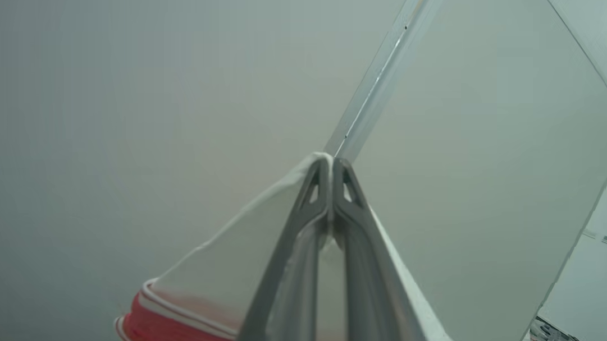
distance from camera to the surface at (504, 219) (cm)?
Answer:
73.6 cm.
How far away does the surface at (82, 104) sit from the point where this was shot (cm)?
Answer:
38.6 cm.
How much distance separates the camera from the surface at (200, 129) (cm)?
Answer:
45.3 cm.
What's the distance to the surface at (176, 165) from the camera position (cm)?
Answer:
45.5 cm.
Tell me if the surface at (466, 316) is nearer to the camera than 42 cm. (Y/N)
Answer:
N.
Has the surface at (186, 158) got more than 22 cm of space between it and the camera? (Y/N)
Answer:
Y.
